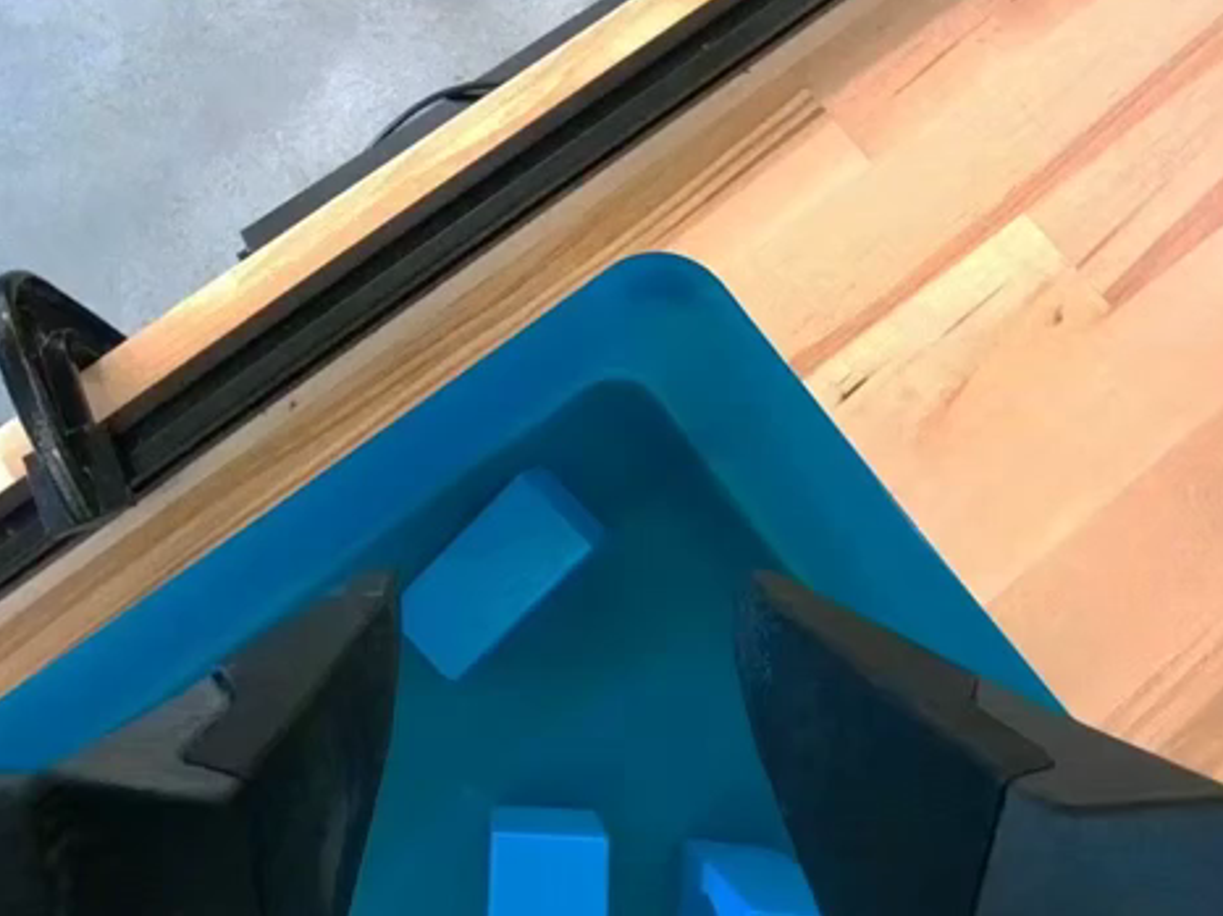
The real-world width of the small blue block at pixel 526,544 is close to 3.0 cm.
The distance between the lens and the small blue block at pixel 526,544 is 24.4 cm.
